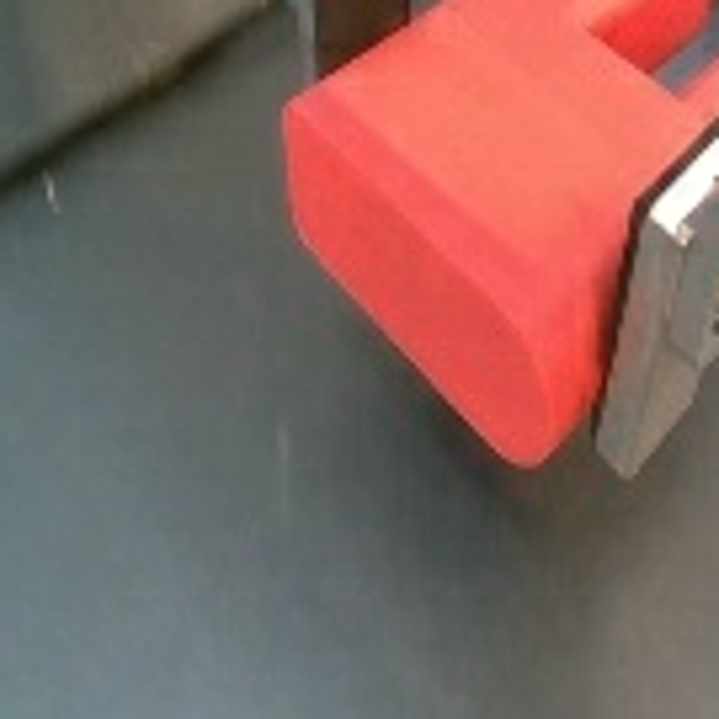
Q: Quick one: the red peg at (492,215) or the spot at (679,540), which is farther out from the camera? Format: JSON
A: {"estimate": "spot at (679,540)"}
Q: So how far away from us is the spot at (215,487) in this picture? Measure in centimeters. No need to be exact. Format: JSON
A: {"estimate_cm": 17}
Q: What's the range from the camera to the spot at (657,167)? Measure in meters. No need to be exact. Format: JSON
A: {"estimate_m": 0.14}
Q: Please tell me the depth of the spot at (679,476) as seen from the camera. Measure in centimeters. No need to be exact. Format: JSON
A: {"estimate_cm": 16}
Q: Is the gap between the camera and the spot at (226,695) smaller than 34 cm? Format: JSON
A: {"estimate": true}
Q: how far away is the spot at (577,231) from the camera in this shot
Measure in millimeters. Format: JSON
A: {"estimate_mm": 129}
